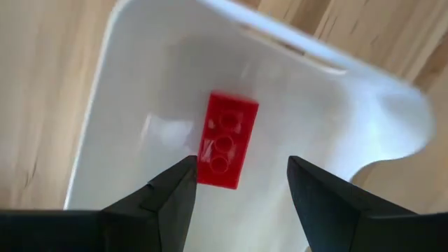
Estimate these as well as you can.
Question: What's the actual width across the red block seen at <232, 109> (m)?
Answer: The red block seen at <232, 109> is roughly 0.031 m across.

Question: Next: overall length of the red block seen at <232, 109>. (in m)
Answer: Judging from the image, the red block seen at <232, 109> is about 0.063 m long.

